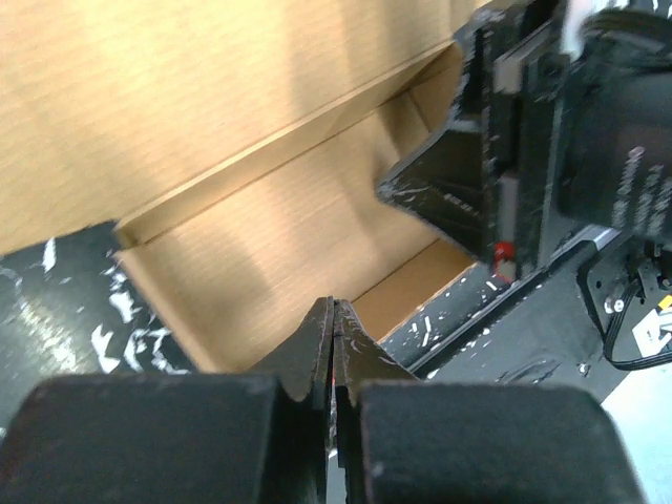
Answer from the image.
Please report the distance between the lens and the point at (x=392, y=216). Roughly is fine.

approx. 0.25 metres

Estimate the real-world distance between the point at (x=134, y=480) and the point at (x=530, y=46). Roughly is fine.

approx. 0.14 metres

Is it the case that the point at (x=309, y=252) is closer to the camera than the point at (x=134, y=480)? Write 1 for yes and 0 for no.

0

i need the depth for the point at (x=281, y=273)
Roughly is fine.

approx. 0.22 metres

